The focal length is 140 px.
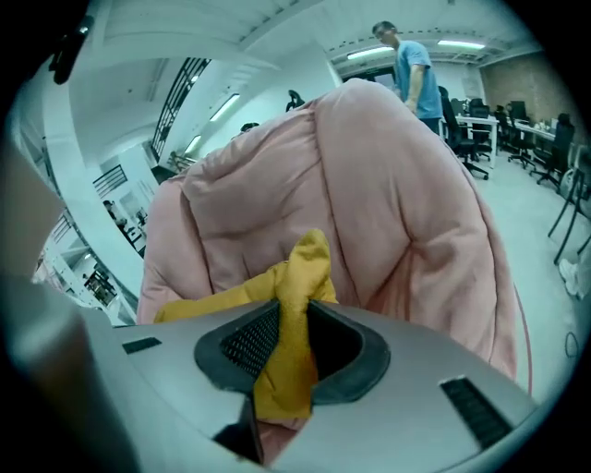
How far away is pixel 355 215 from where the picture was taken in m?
0.201

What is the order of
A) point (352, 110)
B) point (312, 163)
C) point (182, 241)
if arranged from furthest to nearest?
point (182, 241) > point (312, 163) > point (352, 110)

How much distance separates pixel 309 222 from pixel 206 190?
0.788 ft

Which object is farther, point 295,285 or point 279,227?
point 279,227

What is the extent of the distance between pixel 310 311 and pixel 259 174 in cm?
23.9

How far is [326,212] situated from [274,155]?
141 mm

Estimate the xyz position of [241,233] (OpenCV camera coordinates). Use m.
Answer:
(-0.118, -0.002, 0.295)

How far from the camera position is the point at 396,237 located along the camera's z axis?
161 mm

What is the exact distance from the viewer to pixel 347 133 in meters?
0.184

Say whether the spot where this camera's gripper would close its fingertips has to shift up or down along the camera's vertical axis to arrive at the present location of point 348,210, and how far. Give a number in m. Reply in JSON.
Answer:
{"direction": "up", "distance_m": 0.090}

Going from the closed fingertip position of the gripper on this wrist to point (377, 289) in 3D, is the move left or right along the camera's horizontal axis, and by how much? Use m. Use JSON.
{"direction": "right", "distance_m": 0.130}

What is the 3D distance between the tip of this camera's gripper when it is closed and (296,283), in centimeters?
1.6

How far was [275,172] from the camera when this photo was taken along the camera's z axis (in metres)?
0.242

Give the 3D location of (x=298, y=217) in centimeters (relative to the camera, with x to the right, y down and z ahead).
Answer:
(0.7, -3.1, 25.9)

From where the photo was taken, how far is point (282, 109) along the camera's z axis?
8.234ft

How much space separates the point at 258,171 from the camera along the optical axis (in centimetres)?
24.4

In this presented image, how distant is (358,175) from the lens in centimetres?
18.6

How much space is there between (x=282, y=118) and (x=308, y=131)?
0.060 meters

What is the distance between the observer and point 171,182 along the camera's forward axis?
32.8 centimetres

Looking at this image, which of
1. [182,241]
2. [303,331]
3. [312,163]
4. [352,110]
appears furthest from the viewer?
[182,241]

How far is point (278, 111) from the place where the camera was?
2554 mm

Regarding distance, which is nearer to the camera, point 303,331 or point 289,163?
point 303,331

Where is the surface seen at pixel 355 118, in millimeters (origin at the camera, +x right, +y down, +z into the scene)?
(94, -178, 169)

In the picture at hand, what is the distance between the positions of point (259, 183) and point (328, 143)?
0.472ft

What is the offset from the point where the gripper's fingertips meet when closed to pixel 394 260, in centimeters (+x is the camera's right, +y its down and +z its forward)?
(14.3, -1.7, 5.8)

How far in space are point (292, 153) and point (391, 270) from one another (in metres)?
0.253
